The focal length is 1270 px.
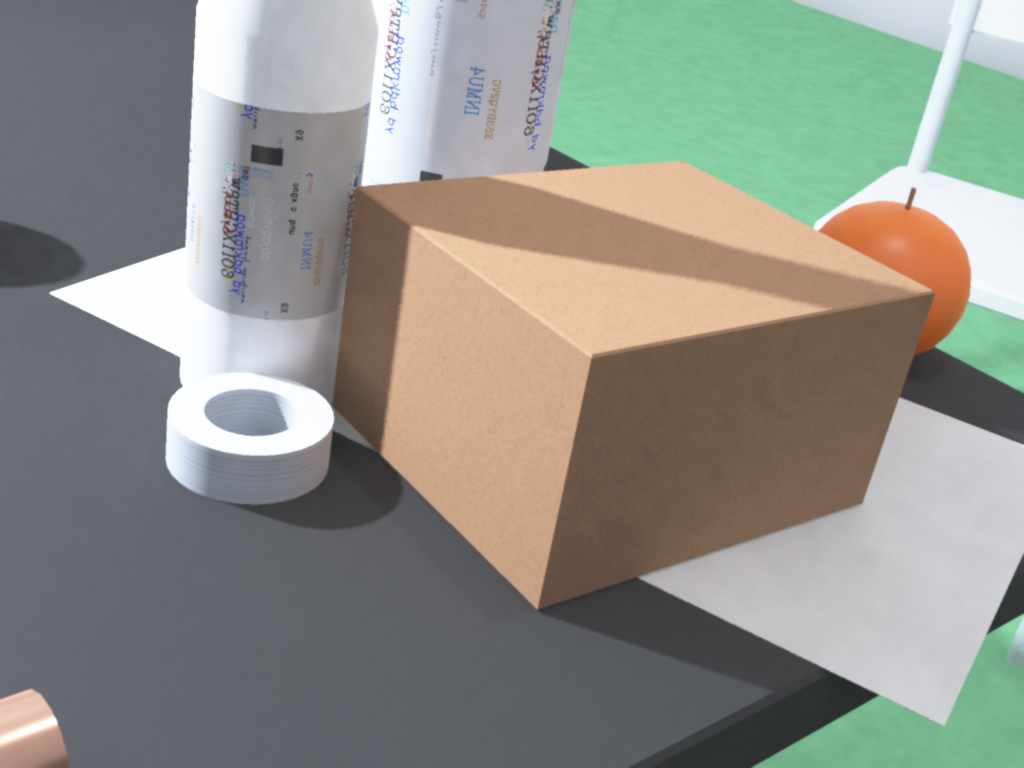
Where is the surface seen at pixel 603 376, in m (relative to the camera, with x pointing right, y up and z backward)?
(0.026, 0.002, -0.355)

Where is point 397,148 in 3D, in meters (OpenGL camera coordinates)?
(-0.049, 0.100, -0.540)

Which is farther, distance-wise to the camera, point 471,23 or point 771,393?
point 471,23

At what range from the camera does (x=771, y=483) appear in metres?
0.43

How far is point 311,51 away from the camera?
40.2 centimetres

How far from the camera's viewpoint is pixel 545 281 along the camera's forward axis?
38.8 centimetres

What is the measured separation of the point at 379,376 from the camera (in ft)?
1.46

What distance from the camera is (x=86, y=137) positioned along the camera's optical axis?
0.69 m

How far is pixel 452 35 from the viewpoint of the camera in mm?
512

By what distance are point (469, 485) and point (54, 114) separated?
1.423 feet

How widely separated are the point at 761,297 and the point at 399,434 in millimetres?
131

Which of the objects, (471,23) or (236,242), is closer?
(236,242)

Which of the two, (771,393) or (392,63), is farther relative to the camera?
(392,63)

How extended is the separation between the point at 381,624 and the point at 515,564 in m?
0.05

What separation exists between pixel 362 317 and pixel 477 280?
0.07 meters

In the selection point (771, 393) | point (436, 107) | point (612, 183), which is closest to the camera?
point (771, 393)

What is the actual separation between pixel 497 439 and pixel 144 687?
0.12 metres

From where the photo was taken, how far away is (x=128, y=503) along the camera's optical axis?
0.40 metres

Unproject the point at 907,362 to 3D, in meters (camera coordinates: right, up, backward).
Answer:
(0.139, 0.008, -0.448)

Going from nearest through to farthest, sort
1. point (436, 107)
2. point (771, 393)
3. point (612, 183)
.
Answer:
point (771, 393), point (612, 183), point (436, 107)

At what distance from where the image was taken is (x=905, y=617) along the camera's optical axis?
1.370ft

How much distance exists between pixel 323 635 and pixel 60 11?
0.70 m

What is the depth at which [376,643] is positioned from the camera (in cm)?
36.4
